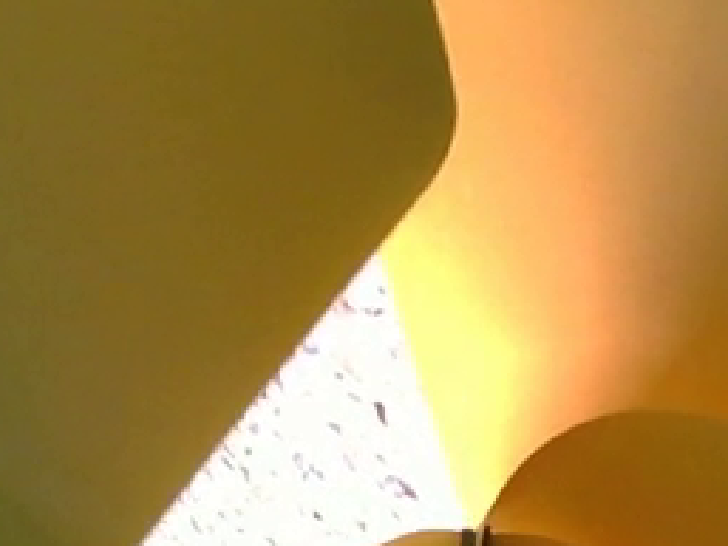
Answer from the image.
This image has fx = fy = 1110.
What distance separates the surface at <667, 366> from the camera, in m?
0.097
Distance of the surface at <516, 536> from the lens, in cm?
8.9
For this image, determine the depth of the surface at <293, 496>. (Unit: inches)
6.5
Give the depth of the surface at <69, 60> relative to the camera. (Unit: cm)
4.4
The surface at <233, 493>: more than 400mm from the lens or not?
no
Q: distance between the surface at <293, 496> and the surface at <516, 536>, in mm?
81
